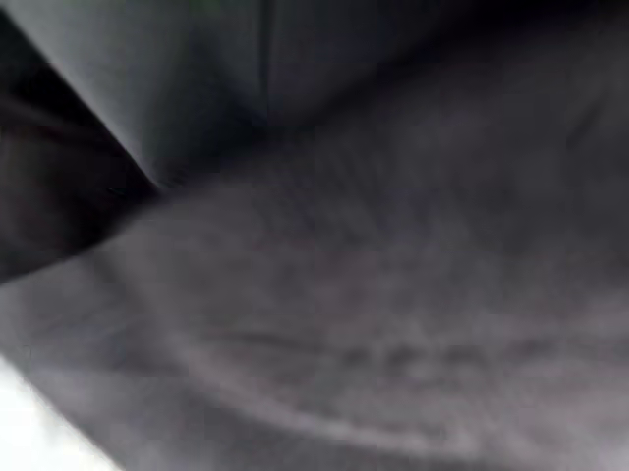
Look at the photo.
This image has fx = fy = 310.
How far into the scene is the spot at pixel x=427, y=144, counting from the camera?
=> 7.0 centimetres
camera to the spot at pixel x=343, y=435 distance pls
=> 7.8 centimetres
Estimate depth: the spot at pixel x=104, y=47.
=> 6.3 centimetres
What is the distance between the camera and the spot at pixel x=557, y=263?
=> 6.8 centimetres
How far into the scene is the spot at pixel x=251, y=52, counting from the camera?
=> 6.4 centimetres
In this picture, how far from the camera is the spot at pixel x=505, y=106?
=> 6.7 centimetres
